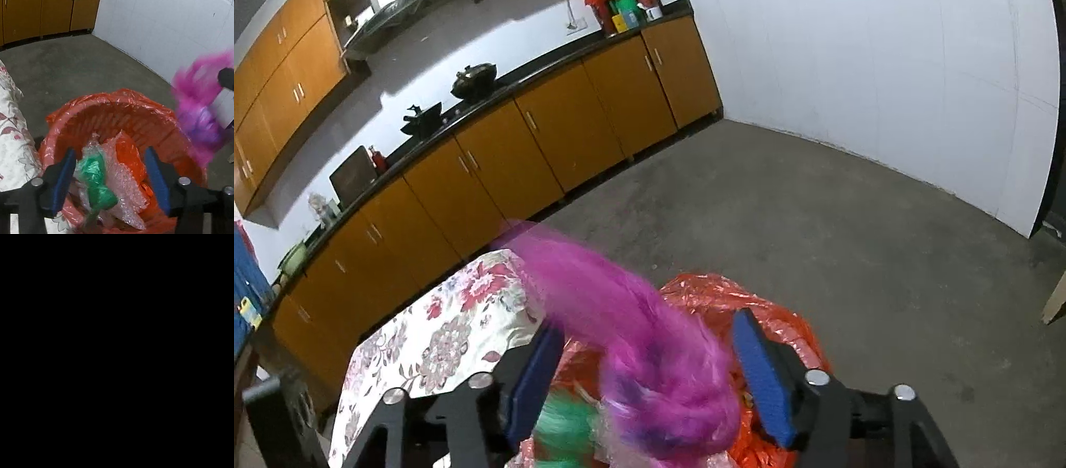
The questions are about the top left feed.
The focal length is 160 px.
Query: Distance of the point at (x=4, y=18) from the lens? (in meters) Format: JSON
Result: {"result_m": 1.038}
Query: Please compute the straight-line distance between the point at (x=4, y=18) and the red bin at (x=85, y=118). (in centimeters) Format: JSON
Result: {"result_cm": 154.4}
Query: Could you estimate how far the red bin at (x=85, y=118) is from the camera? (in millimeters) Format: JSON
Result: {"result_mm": 308}
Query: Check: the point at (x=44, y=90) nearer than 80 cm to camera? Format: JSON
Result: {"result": false}
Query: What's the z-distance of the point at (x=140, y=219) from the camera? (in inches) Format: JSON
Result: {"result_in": 10.2}
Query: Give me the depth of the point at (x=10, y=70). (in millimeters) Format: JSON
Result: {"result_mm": 1083}
